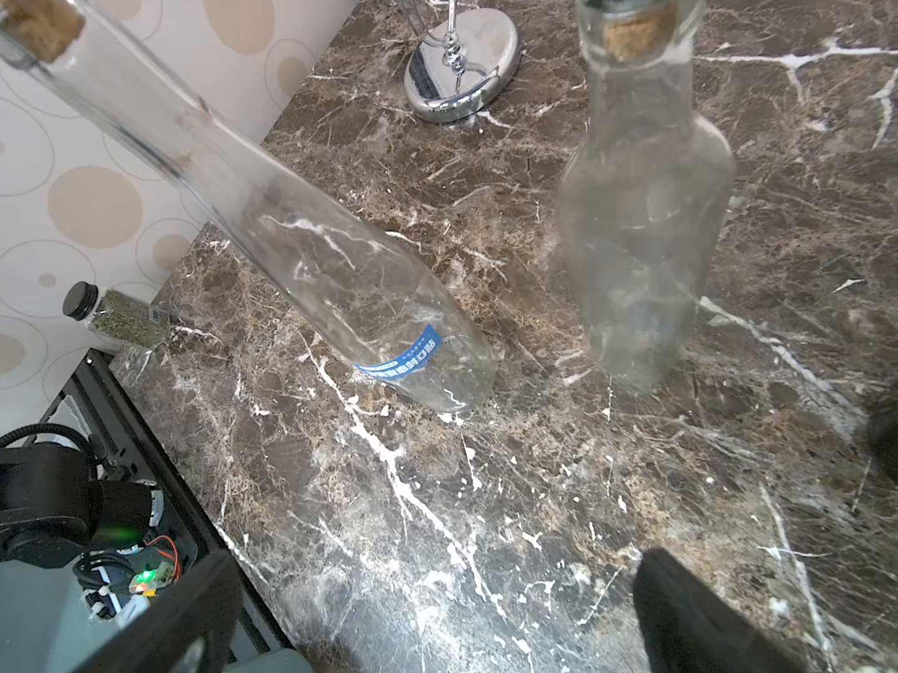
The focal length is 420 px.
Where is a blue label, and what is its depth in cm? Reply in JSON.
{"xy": [420, 352], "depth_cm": 24.5}
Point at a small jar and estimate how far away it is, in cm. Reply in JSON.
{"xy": [117, 315], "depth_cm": 51.3}
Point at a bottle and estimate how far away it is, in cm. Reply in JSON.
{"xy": [647, 178], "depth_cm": 13.9}
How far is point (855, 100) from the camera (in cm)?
31.6
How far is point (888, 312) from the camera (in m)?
0.265
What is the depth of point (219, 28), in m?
0.597
